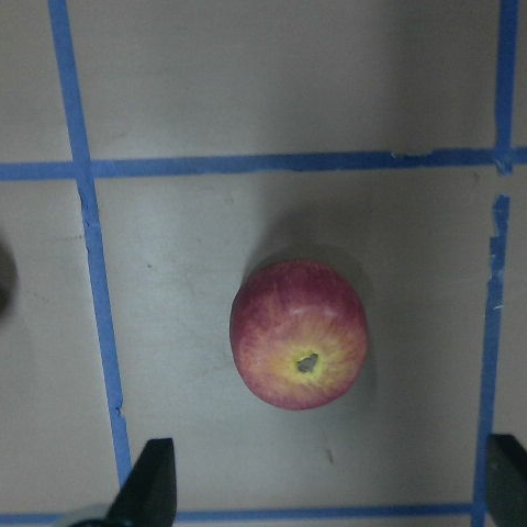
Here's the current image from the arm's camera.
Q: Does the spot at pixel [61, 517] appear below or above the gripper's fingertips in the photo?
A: Below.
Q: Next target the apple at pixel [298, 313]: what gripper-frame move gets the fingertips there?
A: 0.8 cm left, then 2.5 cm up, then 8.7 cm forward.
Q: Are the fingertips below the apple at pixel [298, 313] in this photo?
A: Yes.
